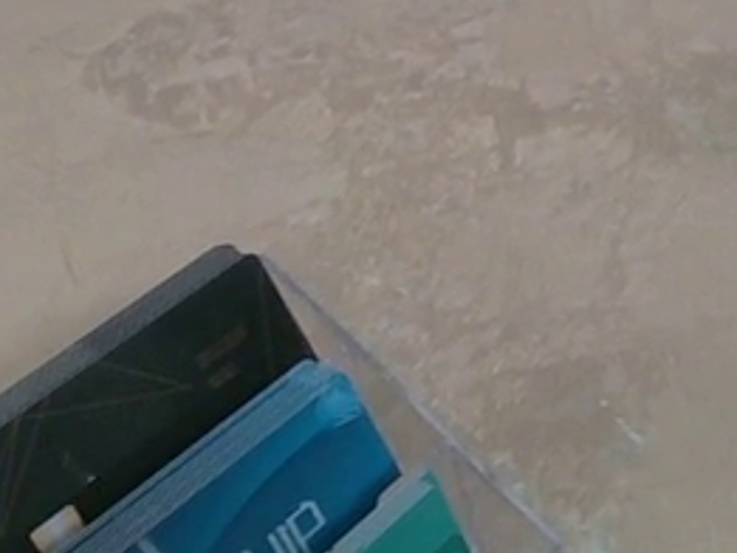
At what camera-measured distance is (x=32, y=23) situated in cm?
45.2

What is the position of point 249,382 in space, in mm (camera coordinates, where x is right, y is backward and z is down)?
(-29, -268, 25)

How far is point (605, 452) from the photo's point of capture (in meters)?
0.318

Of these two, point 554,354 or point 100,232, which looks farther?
point 100,232

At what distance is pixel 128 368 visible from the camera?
252 millimetres

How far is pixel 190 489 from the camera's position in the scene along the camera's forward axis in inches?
9.37

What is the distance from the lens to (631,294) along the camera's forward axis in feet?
1.164

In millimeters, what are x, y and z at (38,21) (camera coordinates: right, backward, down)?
(-141, -454, -109)

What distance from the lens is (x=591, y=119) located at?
1.341 feet

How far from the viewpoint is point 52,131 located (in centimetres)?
40.8

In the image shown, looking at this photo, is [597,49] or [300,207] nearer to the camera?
[300,207]

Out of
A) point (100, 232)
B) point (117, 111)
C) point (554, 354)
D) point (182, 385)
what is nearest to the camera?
point (182, 385)

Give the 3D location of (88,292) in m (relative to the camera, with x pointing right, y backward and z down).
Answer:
(-0.092, -0.356, 0.005)

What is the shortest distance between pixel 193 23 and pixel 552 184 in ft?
0.548

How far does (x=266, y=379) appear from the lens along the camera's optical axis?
27.0 centimetres

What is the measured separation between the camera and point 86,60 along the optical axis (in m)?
0.436

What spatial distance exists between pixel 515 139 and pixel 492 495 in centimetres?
14.5

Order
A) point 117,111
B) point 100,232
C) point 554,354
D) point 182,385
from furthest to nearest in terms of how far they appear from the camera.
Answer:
1. point 117,111
2. point 100,232
3. point 554,354
4. point 182,385

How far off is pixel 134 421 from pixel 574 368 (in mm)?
143

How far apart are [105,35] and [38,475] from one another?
25.5 centimetres

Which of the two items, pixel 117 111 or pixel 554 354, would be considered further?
pixel 117 111

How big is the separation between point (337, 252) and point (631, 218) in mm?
99

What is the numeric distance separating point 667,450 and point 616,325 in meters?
0.044
